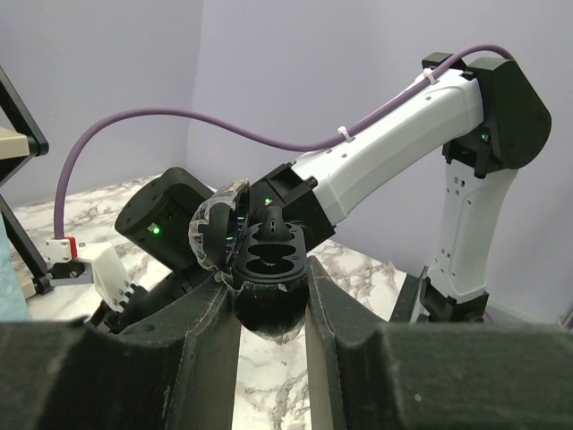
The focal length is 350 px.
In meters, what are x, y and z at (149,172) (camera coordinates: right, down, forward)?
(-0.383, -0.128, 0.957)

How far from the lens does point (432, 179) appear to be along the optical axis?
76.9 centimetres

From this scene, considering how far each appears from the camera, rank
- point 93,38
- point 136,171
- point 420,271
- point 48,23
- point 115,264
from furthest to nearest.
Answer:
1. point 136,171
2. point 420,271
3. point 93,38
4. point 48,23
5. point 115,264

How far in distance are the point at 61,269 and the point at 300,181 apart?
214 mm

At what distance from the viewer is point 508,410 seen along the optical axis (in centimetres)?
2.9

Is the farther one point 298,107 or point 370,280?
point 298,107

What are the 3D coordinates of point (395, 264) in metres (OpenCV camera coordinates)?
(0.263, 0.112, 0.867)

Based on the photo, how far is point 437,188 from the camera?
77.1cm

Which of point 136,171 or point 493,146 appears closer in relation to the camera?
point 493,146

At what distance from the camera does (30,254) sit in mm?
488

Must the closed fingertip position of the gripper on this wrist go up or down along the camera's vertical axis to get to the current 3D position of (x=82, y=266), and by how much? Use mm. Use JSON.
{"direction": "down", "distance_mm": 21}

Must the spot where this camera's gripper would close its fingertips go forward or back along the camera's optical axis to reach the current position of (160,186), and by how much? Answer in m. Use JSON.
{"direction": "forward", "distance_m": 0.128}

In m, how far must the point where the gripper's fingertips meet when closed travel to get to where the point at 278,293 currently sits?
0.05

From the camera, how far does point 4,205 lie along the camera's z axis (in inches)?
19.00

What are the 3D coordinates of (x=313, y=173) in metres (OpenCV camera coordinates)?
(0.022, -0.041, 0.311)

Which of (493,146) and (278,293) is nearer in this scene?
(278,293)

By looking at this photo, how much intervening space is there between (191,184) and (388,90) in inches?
23.87

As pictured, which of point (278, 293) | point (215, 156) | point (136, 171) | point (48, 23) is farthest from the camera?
point (215, 156)

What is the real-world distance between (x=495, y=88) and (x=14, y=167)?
0.52 metres

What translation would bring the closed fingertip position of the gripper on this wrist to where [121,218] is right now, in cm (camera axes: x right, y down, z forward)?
(-12.9, -2.0, 13.3)

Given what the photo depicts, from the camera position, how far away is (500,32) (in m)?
0.63

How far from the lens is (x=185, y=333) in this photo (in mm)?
70

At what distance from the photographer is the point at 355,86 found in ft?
2.55

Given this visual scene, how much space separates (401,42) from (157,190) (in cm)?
64.4

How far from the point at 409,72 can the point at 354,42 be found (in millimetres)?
138

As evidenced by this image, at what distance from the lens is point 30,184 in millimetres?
690

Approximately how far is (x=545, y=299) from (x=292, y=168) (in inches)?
27.52
